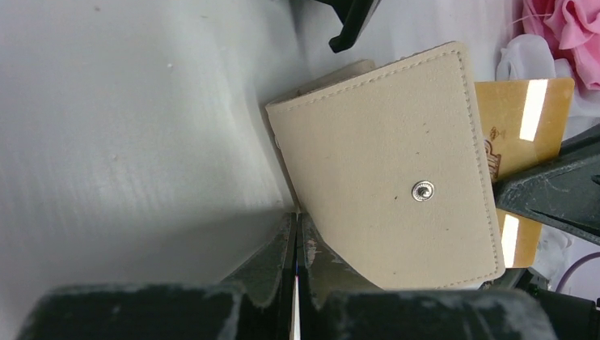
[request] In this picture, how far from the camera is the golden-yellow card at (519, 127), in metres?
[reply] roughly 0.132 metres
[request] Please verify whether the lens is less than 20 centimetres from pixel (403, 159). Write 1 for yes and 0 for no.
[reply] 1
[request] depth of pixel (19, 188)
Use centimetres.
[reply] roughly 8.8 centimetres
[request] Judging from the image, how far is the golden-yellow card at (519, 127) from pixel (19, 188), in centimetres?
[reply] roughly 16.2 centimetres
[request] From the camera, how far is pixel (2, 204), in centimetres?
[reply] roughly 8.6 centimetres
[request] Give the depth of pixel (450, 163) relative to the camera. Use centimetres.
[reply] roughly 13.2 centimetres
